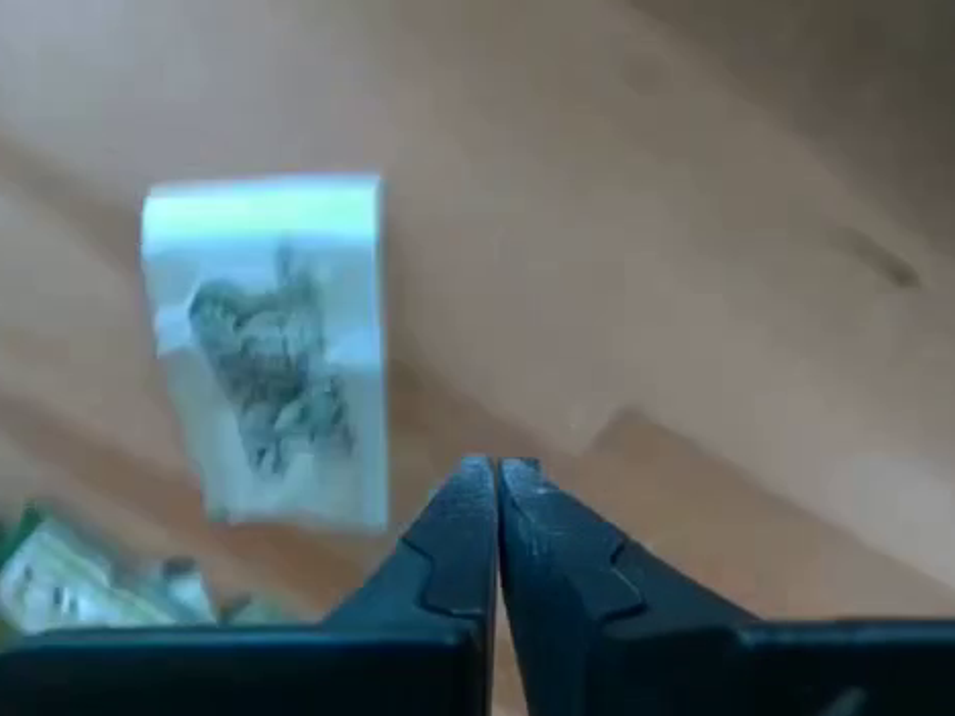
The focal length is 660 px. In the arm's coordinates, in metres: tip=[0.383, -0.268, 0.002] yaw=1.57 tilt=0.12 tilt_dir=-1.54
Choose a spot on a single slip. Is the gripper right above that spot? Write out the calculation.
Single slip: pixel (270, 349)
Going straight down, the gripper lands at: (501, 465)
Offset right in the picture ≈ -0.036 m
Offset up in the picture ≈ 0.022 m
Picture right, in the arm's axes = (cos(yaw), sin(yaw)) = (cos(1.57), sin(1.57)) = (0.001, 1.000)
Picture up, in the arm's axes = (-sin(yaw), cos(yaw)) = (-1.000, 0.001)
Move = offset right × picture right + offset up × picture up = -0.036 × (0.001, 1.000) + 0.022 × (-1.000, 0.001) = (-0.022, -0.036) m
Goal = tip + move = (0.383, -0.268) + (-0.022, -0.036) = (0.361, -0.304) m
Distance to move = √((-0.022)² + (-0.036)²) = 0.042 m
Lined up (within 0.02 m)? 0.042 ≥ 0.02, so no
